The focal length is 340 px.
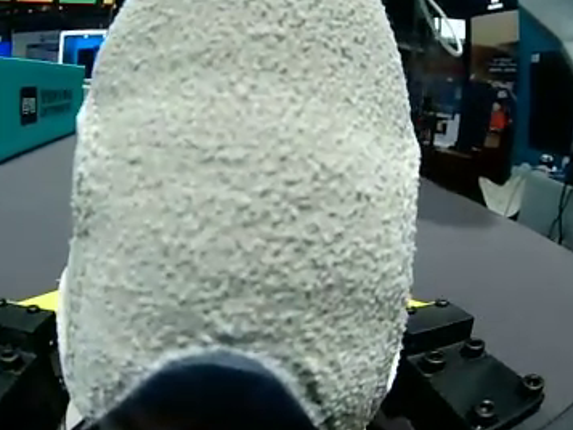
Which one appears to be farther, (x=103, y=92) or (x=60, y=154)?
(x=60, y=154)

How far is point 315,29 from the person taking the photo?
5.0 cm

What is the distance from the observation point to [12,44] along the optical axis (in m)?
3.467

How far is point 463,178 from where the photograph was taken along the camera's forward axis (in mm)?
3223

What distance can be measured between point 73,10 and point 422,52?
4.743 meters

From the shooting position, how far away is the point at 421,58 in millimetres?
2463

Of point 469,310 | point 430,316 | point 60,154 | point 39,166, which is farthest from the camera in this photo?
point 60,154

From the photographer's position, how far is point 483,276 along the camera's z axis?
0.209 meters

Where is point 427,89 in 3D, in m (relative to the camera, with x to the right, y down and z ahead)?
(1.249, -1.023, 2.603)

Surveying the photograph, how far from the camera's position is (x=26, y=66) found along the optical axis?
33.8 centimetres

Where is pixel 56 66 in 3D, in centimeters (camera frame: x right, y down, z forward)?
(-38.5, -24.3, 43.7)

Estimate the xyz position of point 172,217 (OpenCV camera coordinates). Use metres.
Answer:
(-0.017, 0.001, 0.048)

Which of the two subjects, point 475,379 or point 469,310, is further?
point 469,310

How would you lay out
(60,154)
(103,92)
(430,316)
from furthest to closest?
1. (60,154)
2. (430,316)
3. (103,92)

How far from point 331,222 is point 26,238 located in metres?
0.219

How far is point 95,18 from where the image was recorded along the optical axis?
3.748m

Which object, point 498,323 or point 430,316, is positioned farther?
point 498,323

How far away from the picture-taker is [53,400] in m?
0.058

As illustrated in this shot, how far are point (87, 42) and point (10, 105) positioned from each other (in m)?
4.803

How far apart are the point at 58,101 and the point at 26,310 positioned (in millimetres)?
568

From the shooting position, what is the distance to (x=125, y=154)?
0.048 meters

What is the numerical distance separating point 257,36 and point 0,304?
0.087 m

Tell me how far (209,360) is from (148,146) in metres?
0.034
